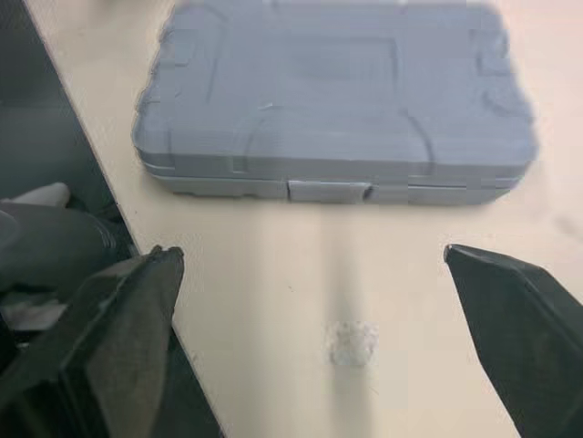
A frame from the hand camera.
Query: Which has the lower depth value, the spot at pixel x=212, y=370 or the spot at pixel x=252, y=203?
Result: The spot at pixel x=212, y=370.
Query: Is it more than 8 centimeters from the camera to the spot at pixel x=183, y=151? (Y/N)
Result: Y.
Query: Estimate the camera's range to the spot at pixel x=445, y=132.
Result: Approx. 17.4 centimeters.
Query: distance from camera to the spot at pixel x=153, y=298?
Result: Approx. 7.7 centimeters.
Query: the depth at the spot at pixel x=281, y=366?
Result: Approx. 17.8 centimeters.
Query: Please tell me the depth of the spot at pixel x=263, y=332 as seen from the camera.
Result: Approx. 18.5 centimeters.
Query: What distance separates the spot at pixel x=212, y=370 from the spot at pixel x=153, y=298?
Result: Approx. 11.8 centimeters.
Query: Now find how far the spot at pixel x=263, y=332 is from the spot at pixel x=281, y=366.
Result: Approx. 1.9 centimeters.
